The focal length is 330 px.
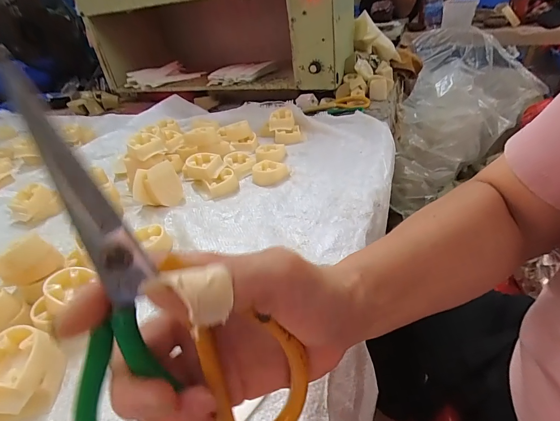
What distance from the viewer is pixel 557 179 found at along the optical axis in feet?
0.72

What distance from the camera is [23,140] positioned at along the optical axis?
2.196ft

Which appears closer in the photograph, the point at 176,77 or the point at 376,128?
the point at 376,128

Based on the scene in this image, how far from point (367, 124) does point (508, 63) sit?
2.943ft

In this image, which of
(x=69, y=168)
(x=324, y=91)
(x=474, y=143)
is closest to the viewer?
(x=69, y=168)

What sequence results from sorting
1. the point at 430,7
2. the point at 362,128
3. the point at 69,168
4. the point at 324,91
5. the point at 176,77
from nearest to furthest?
the point at 69,168, the point at 362,128, the point at 324,91, the point at 176,77, the point at 430,7

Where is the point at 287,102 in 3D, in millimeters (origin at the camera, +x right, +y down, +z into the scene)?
(17, -244, 754)

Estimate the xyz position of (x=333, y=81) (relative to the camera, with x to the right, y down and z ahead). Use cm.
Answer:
(12.3, -29.7, 77.0)

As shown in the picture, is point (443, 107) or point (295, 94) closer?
point (295, 94)

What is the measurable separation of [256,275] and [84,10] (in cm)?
111.4

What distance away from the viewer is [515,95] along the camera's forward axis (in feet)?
4.03

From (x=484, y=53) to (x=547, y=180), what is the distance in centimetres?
119.9

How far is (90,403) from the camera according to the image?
150mm

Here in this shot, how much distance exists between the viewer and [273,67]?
927 mm

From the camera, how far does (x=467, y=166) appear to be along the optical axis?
124.8 cm

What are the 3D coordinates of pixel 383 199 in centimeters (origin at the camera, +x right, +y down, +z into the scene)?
(14.7, -1.6, 47.4)

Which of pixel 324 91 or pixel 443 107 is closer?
pixel 324 91

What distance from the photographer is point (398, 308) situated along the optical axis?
0.659 feet

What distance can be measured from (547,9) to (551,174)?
5.509 feet

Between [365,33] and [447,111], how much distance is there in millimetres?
442

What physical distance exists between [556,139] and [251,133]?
507 millimetres

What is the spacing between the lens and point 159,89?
94.9 cm

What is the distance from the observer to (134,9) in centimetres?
85.3
